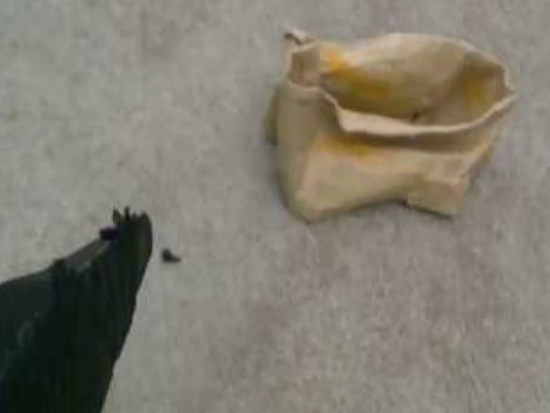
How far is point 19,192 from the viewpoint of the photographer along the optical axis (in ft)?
1.180

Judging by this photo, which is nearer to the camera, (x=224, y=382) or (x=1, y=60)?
(x=224, y=382)

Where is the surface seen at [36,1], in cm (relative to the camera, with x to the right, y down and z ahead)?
(-16.6, -10.8, 43.6)

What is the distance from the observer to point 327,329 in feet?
1.153

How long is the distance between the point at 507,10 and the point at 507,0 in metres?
0.014

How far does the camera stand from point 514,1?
0.565 metres

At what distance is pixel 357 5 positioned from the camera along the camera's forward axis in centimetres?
50.9

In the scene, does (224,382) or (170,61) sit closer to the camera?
(224,382)

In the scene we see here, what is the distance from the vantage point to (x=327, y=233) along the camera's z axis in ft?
1.263

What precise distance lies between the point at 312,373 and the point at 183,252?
0.311 ft

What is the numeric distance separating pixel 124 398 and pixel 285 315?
96mm

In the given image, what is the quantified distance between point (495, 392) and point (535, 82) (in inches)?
10.10

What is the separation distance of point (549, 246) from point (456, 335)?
0.111m

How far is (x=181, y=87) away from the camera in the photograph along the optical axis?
16.64 inches

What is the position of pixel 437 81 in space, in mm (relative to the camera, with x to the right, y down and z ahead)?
(116, -67, 406)

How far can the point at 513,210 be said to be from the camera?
0.429 metres

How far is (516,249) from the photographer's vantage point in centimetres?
40.9

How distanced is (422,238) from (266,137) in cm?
12.2

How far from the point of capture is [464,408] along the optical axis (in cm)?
34.1

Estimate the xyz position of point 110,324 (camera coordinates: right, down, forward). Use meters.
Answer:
(-0.030, 0.016, 0.111)
